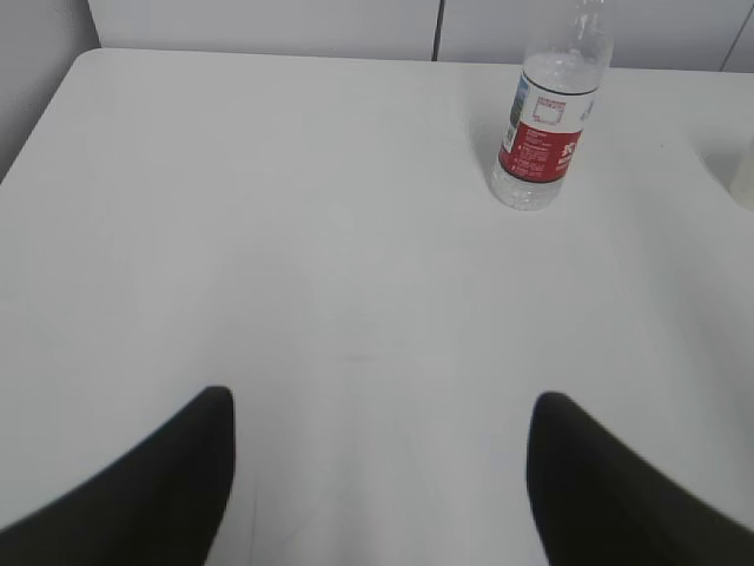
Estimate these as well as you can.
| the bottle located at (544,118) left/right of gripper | right |
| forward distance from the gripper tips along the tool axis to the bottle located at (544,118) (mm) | 358 |
